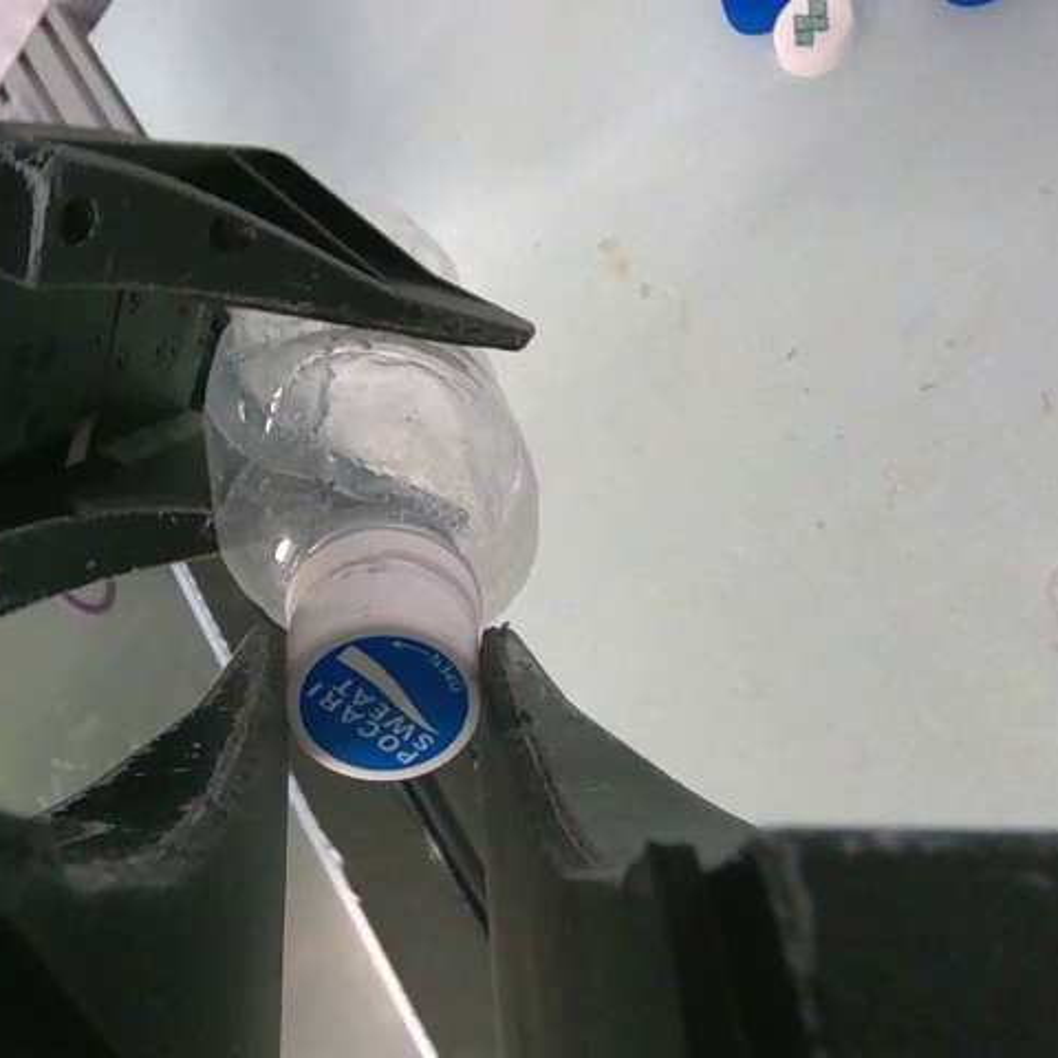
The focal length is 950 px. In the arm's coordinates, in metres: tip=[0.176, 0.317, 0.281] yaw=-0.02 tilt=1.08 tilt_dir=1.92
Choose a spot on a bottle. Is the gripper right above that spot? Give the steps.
Bottle: at (362, 435)
Spot straight below the gripper: (789, 621)
Gap right in the picture ≈ -0.016 m
Gap up in the picture ≈ 0.038 m
Picture right, in the arm's axes = (cos(yaw), sin(yaw)) = (cos(-0.02), sin(-0.02)) = (1.000, -0.020)
Picture up, in the arm's axes = (-sin(yaw), cos(yaw)) = (0.020, 1.000)
Move = gap right · picture right + gap up · picture up = -0.016 · (1.000, -0.020) + 0.038 · (0.020, 1.000) = (-0.015, 0.038) m
Target = tip + move = (0.176, 0.317) + (-0.015, 0.038) = (0.161, 0.355) m
Distance to move = √((-0.015)² + 0.038²) = 0.041 m
Lined up (within 0.02 m)? 0.041 ≥ 0.02, so no
